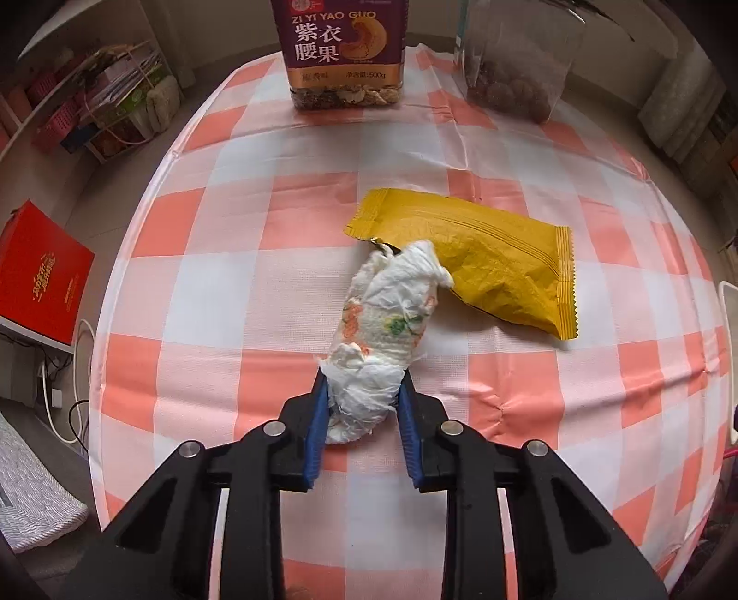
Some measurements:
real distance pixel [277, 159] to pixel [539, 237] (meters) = 0.18
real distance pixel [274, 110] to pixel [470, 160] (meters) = 0.17
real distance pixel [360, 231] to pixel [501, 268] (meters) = 0.07
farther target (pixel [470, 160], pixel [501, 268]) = pixel [470, 160]
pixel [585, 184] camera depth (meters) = 0.16
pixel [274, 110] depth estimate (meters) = 0.20
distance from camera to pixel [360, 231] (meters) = 0.12
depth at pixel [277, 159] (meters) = 0.18
